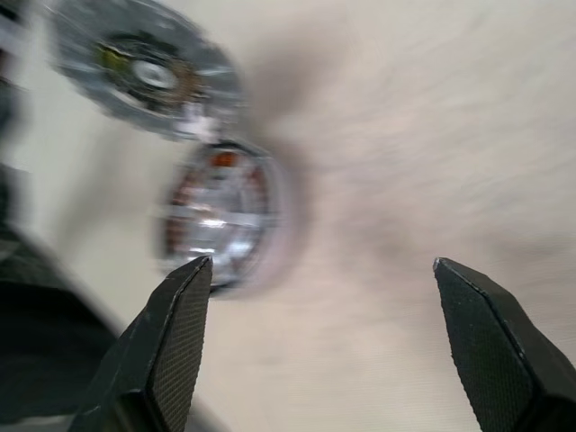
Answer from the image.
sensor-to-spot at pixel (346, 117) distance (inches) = 7.5
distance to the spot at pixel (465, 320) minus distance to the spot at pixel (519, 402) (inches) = 0.8
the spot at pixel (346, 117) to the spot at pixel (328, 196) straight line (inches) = 1.7
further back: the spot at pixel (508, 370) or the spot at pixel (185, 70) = spot at pixel (185, 70)
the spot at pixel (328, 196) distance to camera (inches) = 7.3
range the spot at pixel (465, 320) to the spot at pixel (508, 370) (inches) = 0.8
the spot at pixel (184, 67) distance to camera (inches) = 6.9
